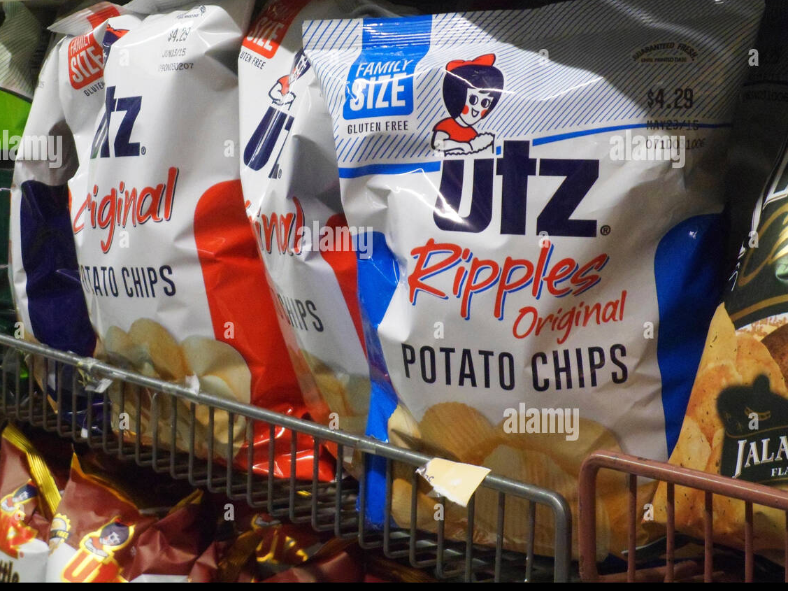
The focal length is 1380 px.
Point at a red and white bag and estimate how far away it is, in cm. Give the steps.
Position in the image: (181, 233)
Opposite edges: (156, 1), (203, 452)
Span in pixels = sqrt((203 - 156)**2 + (452 - 1)**2) = 453 px
True span ~ 33.2 cm
Depth = focal length * true span / span in pixels = 1380 * 33.2 / 453 = 101.1 cm
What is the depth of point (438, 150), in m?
0.859
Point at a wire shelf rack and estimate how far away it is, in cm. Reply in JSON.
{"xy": [213, 431], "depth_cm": 101.1}
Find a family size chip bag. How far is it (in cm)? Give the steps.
Position in the image: (535, 231)
Opposite edges: (490, 540), (568, 3)
Span in pixels = sqrt((568 - 490)**2 + (540 - 3)**2) = 543 px
True span ~ 32.7 cm
Depth = focal length * true span / span in pixels = 1380 * 32.7 / 543 = 83.1 cm
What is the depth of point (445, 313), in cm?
84.1
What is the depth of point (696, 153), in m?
0.823
